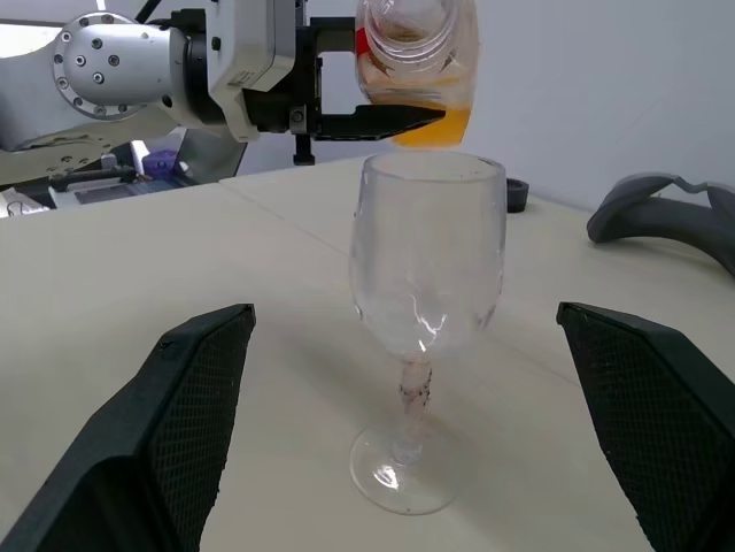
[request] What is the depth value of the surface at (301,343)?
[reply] It's about 14.0 in away.
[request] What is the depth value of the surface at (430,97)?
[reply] It's about 8.8 in away.
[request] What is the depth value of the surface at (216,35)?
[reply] It's about 7.5 in away.
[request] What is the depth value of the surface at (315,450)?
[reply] It's about 10.4 in away.
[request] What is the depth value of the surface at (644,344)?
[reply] It's about 2.9 in away.
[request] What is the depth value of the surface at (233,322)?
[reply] It's about 3.6 in away.
